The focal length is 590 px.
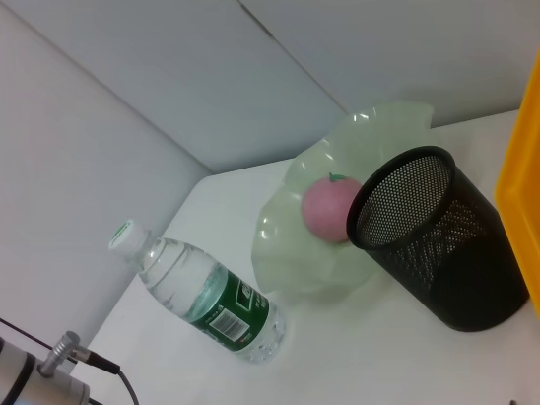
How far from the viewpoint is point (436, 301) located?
0.390m

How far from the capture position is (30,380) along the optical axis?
409mm

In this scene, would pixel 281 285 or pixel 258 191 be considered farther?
pixel 258 191

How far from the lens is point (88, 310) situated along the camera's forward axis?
0.941 m

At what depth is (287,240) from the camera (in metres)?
0.605

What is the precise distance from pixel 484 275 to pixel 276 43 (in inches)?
14.01

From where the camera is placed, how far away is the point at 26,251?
35.18 inches

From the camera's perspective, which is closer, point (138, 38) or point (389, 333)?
point (389, 333)

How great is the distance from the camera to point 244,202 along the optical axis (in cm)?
82.3

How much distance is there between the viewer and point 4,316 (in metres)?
0.880

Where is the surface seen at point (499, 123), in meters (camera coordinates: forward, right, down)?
(0.523, 0.201, -0.069)

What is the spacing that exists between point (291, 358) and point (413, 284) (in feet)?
0.603

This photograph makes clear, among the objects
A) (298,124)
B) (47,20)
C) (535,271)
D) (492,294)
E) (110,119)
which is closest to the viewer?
(535,271)

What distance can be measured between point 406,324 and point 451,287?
0.085 metres

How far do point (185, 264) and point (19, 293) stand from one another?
0.486m

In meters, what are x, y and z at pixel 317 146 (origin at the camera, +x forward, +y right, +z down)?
(0.632, 0.051, -0.060)

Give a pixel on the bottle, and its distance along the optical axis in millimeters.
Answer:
[206,298], 514 millimeters

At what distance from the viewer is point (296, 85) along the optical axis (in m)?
0.674
